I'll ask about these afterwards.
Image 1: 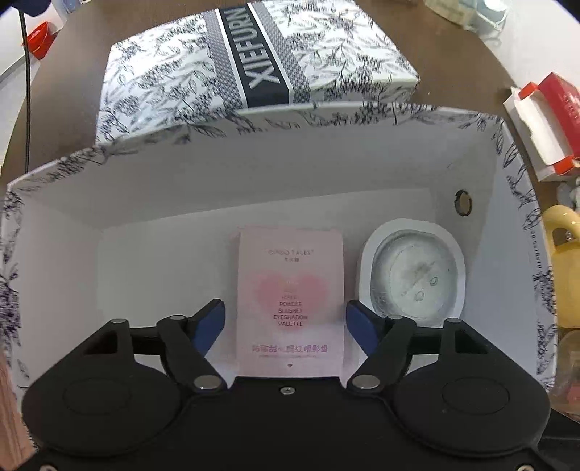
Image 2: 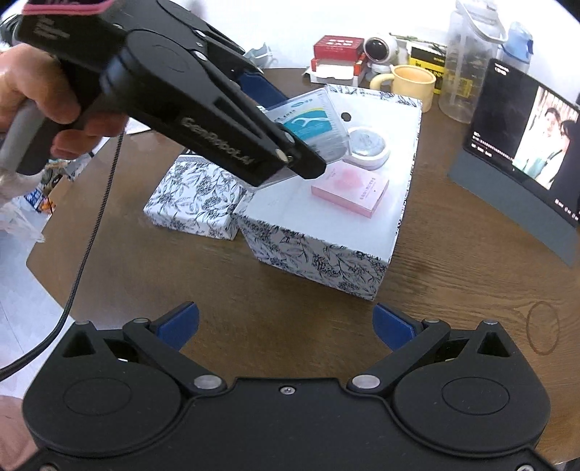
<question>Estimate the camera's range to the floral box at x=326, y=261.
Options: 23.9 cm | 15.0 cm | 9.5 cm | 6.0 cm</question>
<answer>23.9 cm</answer>
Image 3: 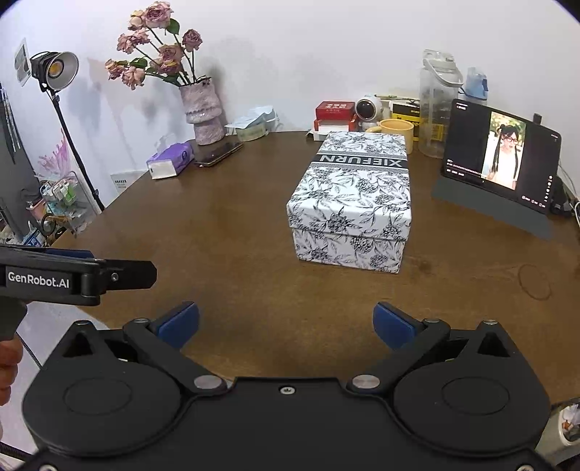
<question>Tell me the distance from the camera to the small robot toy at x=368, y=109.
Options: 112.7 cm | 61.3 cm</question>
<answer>61.3 cm</answer>
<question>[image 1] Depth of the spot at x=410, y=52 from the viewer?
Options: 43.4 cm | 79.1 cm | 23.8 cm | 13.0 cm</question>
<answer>23.8 cm</answer>
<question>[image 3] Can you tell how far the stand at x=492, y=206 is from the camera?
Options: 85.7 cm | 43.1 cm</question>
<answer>43.1 cm</answer>
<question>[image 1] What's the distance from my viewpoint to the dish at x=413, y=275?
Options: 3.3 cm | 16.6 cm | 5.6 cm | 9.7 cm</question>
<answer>16.6 cm</answer>
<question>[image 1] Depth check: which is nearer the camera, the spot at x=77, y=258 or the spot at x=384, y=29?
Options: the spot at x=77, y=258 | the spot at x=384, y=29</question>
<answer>the spot at x=77, y=258</answer>
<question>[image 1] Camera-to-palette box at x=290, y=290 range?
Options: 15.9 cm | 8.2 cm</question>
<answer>15.9 cm</answer>
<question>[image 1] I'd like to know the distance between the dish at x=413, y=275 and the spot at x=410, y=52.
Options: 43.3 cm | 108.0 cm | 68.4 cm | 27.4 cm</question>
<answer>27.4 cm</answer>
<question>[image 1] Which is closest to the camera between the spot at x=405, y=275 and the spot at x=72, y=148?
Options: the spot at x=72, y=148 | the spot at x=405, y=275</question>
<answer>the spot at x=405, y=275</answer>
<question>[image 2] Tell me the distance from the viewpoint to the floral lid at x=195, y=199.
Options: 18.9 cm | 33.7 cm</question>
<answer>33.7 cm</answer>
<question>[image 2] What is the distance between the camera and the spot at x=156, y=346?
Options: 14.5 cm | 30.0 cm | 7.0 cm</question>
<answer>7.0 cm</answer>
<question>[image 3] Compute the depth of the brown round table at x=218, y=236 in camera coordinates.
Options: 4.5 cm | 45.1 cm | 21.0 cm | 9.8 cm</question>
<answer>45.1 cm</answer>
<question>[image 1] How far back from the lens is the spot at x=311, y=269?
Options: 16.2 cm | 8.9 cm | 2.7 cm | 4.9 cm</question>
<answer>16.2 cm</answer>
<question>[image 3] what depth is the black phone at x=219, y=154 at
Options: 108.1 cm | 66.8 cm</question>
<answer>66.8 cm</answer>
